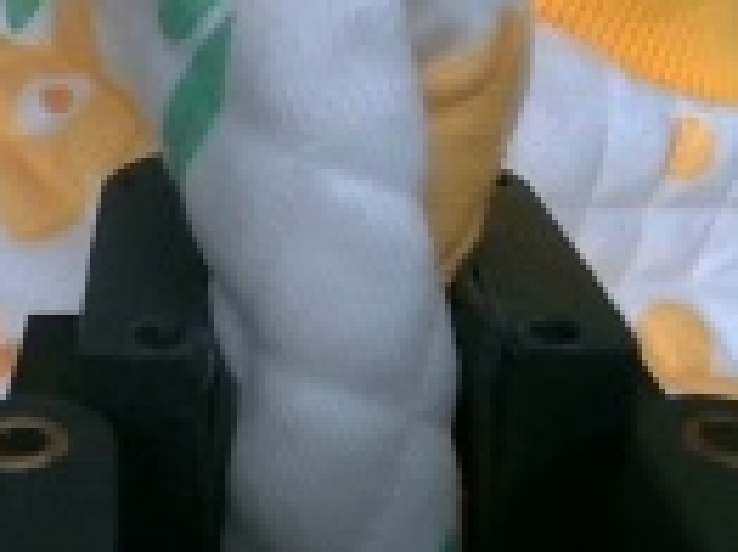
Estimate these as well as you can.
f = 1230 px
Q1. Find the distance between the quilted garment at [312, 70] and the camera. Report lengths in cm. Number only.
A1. 7.5

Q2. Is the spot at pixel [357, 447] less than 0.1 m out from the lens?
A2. yes

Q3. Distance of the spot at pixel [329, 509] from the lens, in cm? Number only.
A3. 7.8

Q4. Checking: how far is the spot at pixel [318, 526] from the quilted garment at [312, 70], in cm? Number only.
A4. 2.8

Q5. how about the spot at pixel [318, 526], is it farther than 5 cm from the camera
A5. yes

